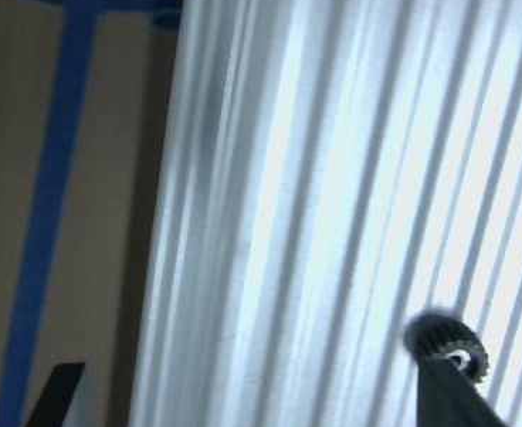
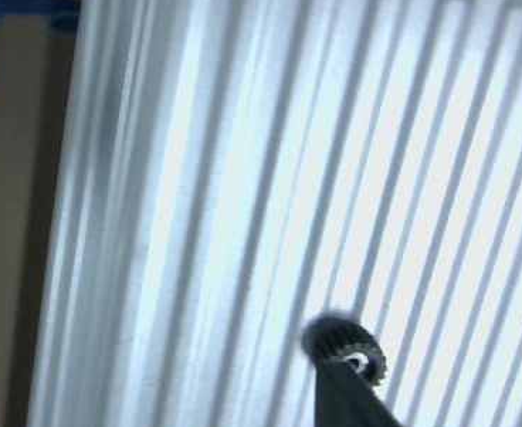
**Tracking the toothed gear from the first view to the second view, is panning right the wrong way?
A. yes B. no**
A.

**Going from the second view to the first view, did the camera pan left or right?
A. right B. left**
B.

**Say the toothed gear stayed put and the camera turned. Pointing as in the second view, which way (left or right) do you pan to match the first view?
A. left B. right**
A.

